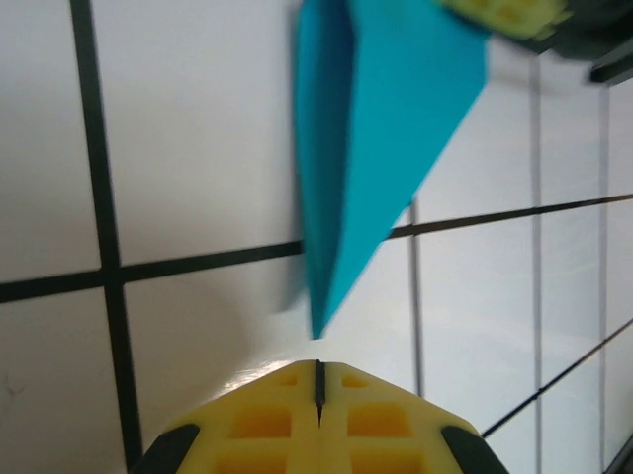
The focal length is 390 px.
Q: I need to know which of the spot at x=597, y=81 and the spot at x=141, y=42 is farther from the camera.
A: spot at x=597, y=81
Q: I need to know which of the spot at x=90, y=353 and the spot at x=332, y=233 is farther from the camera.
A: spot at x=332, y=233
Q: I need to know which of the spot at x=611, y=294 and the spot at x=79, y=249 is farther from the camera.
A: spot at x=611, y=294
Q: Need depth of the spot at x=208, y=102 from the camera. Answer in cm. Leave out the unit.
A: 9.4
Q: Give me the direct distance from the spot at x=90, y=353 to the spot at x=332, y=233. Answer in cm. Leave out the unit.
A: 6.6
